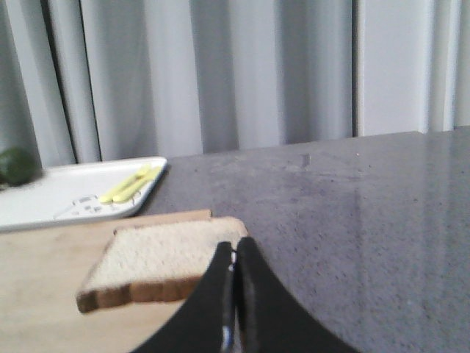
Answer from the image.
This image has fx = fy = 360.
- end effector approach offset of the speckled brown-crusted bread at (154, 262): 7 in
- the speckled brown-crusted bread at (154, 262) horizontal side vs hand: left
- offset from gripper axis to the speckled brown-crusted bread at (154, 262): 3 in left / 5 in down
